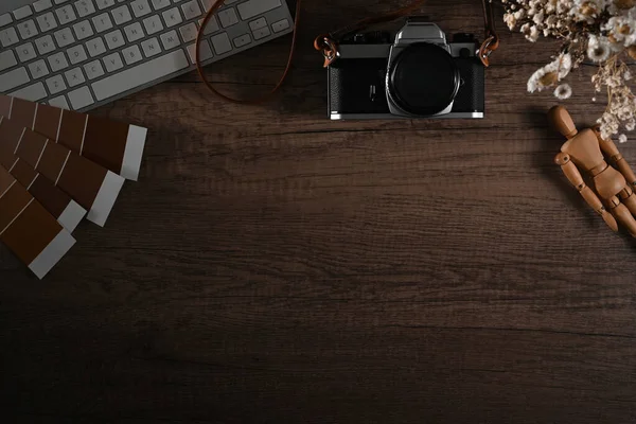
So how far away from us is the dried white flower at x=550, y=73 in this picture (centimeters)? 80.5 centimeters
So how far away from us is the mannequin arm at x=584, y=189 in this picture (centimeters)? 94.1 centimeters
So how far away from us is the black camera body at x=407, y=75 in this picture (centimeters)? 90.4 centimeters
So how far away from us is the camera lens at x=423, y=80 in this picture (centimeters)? 90.3 centimeters
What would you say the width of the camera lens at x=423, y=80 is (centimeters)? 6.4 centimeters
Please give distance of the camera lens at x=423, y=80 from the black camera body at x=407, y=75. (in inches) 0.6 inches
